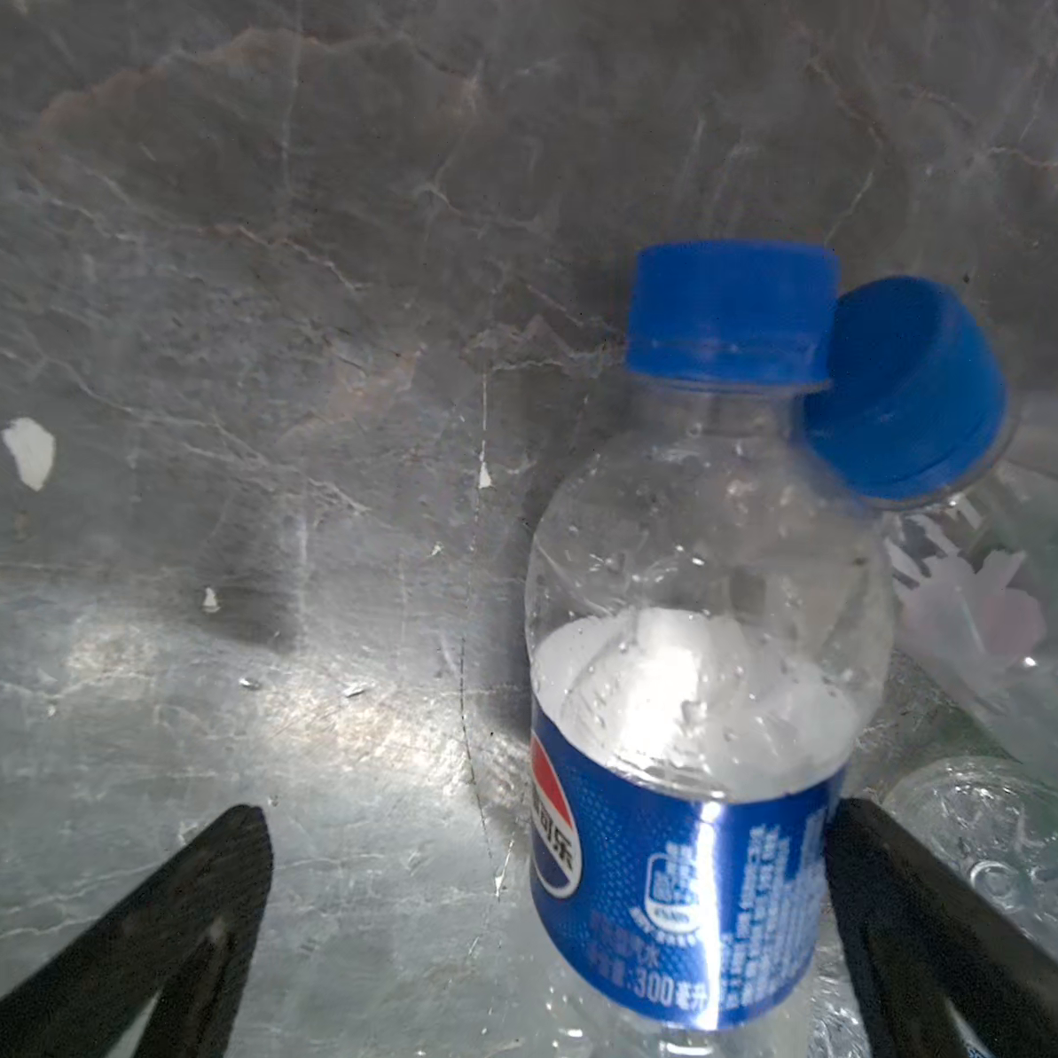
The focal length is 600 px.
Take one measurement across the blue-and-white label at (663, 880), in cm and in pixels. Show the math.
Actual size: about 4.8 cm
Edges: (533, 852), (819, 915)
Size in pixels = sqrt((819 - 533)^2 + (915 - 852)^2) = 293 px
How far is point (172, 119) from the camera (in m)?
0.08
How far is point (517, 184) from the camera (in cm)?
10.0
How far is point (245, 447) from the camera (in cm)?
10.1
